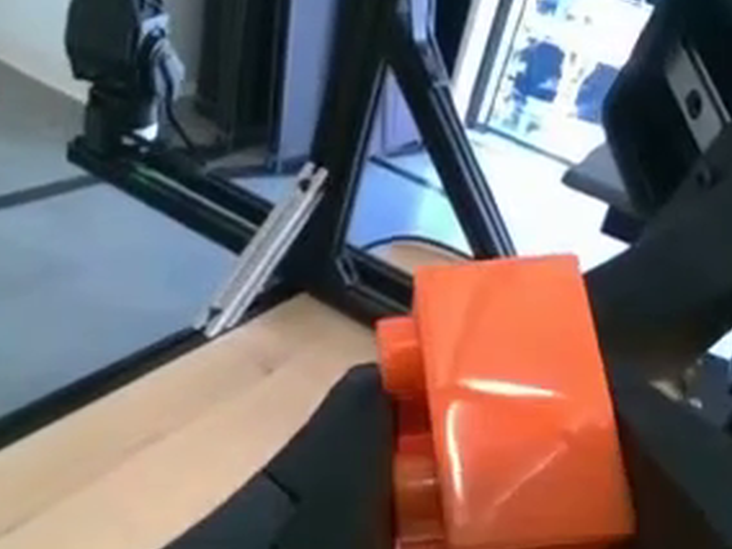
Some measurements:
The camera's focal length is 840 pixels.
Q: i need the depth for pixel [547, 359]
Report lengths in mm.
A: 91 millimeters, roughly.
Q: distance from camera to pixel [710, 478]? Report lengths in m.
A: I'd say 0.072 meters.
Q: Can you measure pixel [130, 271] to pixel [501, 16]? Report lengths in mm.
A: The distance is about 1958 millimeters.
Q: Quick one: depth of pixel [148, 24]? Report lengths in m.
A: Around 0.726 meters.
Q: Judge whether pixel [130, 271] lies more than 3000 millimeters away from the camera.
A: No.
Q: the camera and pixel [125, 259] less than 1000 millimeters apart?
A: No.
